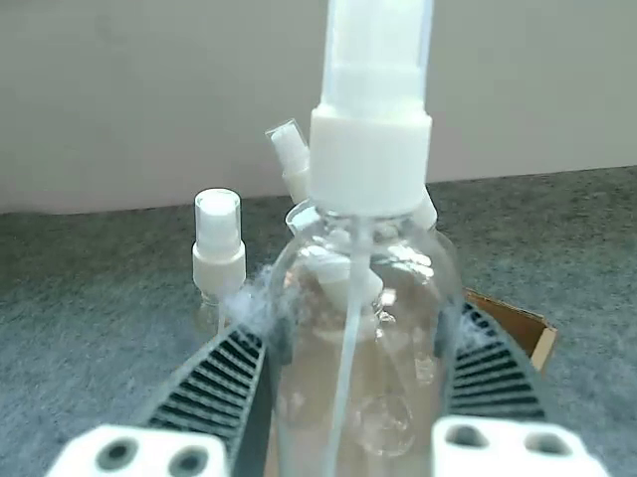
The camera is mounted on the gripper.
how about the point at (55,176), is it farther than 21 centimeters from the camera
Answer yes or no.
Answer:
Yes.
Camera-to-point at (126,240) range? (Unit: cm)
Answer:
43.7 centimeters.
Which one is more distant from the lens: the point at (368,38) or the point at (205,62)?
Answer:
The point at (205,62).
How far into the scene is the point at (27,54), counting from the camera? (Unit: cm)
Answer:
39.8 centimeters.
